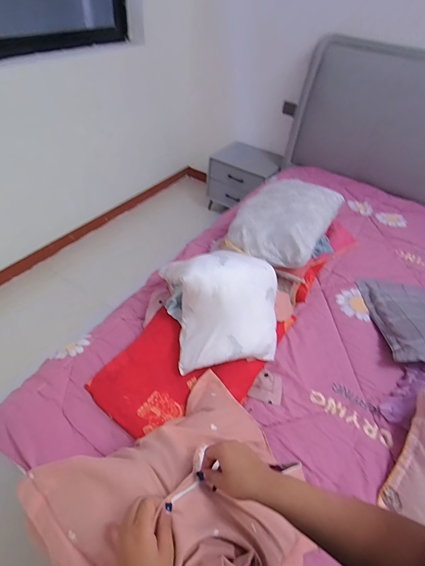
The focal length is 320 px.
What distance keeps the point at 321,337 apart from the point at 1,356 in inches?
65.02

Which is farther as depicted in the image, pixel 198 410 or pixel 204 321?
pixel 204 321

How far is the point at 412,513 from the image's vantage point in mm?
718

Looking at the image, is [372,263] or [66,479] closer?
[66,479]

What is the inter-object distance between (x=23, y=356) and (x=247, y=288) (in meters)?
1.482

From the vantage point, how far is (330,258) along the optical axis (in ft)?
4.554

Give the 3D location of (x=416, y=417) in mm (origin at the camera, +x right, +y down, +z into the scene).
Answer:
(546, 361, 851)

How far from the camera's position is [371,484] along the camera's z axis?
801mm

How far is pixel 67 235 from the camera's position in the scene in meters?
2.094

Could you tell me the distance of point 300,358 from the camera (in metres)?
1.051

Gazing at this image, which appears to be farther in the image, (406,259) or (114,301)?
(114,301)

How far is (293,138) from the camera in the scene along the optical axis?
207.9 cm

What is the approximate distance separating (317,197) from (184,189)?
4.528 ft

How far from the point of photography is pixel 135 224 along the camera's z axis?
2.207m

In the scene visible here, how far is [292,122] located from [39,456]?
7.060 ft

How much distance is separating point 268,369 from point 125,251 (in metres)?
1.489

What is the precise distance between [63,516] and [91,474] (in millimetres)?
63

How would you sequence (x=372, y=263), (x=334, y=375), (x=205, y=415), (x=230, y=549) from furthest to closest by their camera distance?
(x=372, y=263) → (x=334, y=375) → (x=205, y=415) → (x=230, y=549)

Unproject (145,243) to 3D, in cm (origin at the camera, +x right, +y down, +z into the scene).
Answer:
(-47.1, -27.6, 223.4)

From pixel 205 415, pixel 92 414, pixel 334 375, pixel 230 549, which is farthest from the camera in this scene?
pixel 334 375

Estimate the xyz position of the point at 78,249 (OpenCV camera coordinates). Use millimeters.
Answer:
(-868, -213, 2043)

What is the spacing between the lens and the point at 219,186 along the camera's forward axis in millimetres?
2327

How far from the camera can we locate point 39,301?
74.87 inches
